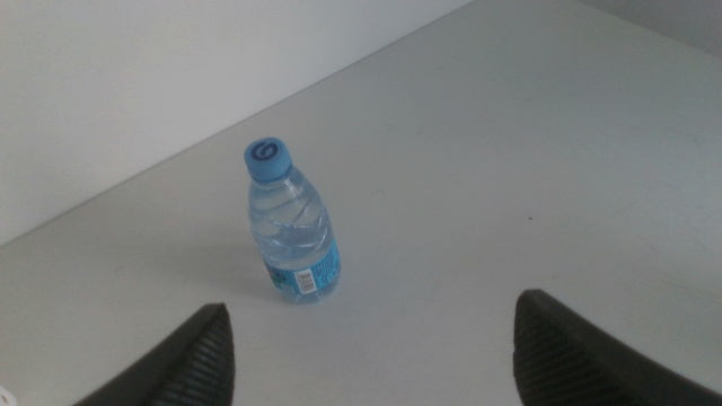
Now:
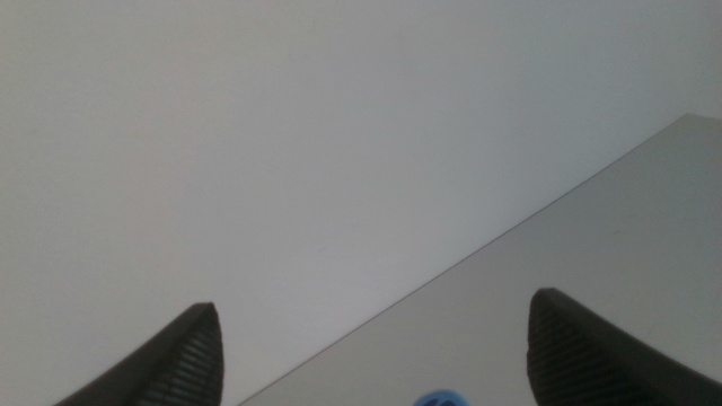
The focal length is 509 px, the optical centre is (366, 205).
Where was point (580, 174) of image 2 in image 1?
[426, 16]
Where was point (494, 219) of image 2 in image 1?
[348, 48]
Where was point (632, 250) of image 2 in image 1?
[449, 81]
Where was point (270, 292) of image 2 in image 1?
[141, 92]
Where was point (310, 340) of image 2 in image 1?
[181, 139]
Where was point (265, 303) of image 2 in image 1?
[137, 102]
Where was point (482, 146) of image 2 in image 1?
out of view
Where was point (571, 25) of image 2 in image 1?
out of view
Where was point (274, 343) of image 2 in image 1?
[148, 139]
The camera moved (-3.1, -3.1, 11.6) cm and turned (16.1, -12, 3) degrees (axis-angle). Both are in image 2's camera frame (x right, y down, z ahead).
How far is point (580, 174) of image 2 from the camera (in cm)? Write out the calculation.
Same point in image 1: (426, 16)
Lens distortion: small
Without the rotation = (426, 16) rotated by (-16.1, 12, -3) degrees = (525, 157)
Disparity in x = 525 - 580 = -55 px
Pixels from centre = 525 - 366 = 159 px
Depth = (focal length * move right - pixels from centre * move ahead) / disparity = (509 * (-3.1) - 159 * 11.6) / (-55) = (-1577.9 - 1844.4) / (-55) = -3422.3 / (-55) = 62.2 cm
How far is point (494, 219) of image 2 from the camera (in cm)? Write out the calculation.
Same point in image 1: (348, 48)
Lens distortion: small
Without the rotation = (348, 48) rotated by (-16.1, 12, -3) degrees = (450, 193)
Disparity in x = 450 - 494 = -44 px
Pixels from centre = 450 - 366 = 84 px
Depth = (focal length * move right - pixels from centre * move ahead) / disparity = (509 * (-3.1) - 84 * 11.6) / (-44) = (-1577.9 - 974.4) / (-44) = -2552.3 / (-44) = 58.0 cm
